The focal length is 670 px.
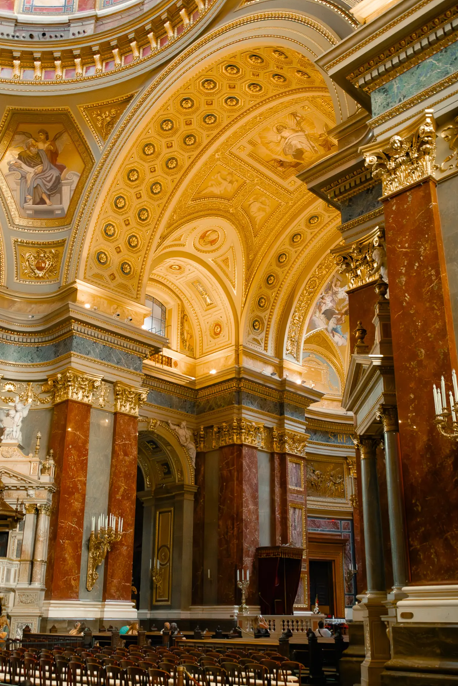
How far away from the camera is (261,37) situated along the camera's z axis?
14.6 metres

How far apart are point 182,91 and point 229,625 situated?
14.2 m

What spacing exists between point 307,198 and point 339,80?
11266 millimetres

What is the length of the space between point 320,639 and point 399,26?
1217 centimetres

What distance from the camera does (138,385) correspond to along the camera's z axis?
18.1 meters

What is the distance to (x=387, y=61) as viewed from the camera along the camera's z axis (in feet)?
29.6

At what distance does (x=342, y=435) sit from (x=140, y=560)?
914 centimetres

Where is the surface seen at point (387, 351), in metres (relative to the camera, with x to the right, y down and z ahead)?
(2.07, 0.12, 8.85)

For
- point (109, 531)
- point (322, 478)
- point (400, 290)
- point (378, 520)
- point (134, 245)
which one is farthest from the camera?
point (322, 478)

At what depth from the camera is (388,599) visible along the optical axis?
7621 millimetres

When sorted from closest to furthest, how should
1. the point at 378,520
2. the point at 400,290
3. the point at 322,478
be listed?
the point at 400,290 → the point at 378,520 → the point at 322,478

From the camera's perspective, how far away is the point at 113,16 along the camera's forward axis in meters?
18.6

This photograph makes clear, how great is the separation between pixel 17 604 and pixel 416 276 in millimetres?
11566

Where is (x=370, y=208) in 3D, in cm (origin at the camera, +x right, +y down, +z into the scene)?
(232, -219, 1124)

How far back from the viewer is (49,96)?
707 inches

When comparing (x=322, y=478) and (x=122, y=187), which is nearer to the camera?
(x=122, y=187)

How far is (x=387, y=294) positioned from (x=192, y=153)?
1059cm

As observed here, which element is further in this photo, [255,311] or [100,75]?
[255,311]

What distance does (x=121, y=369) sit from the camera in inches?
702

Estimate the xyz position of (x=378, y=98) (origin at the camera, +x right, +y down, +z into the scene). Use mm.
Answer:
(1987, -3258, 9222)

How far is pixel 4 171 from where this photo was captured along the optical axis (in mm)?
18618

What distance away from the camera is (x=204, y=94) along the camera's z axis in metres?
17.2
